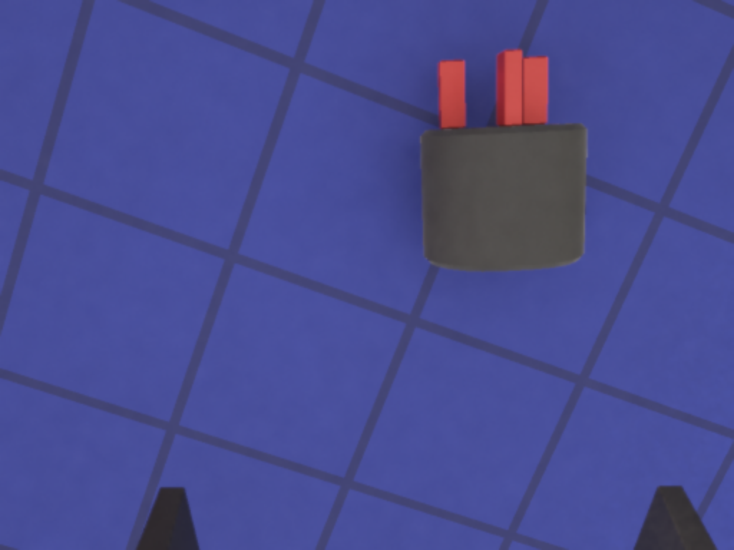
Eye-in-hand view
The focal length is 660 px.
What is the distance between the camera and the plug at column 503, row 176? approx. 15.3 centimetres
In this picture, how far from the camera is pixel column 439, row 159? approx. 15.9 centimetres
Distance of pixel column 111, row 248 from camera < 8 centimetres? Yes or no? no
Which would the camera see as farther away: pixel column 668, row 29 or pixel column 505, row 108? pixel column 668, row 29
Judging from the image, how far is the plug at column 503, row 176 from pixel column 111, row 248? approx. 11.1 centimetres
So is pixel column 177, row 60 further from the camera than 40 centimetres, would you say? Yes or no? no
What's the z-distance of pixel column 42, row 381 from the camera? approx. 19.5 centimetres
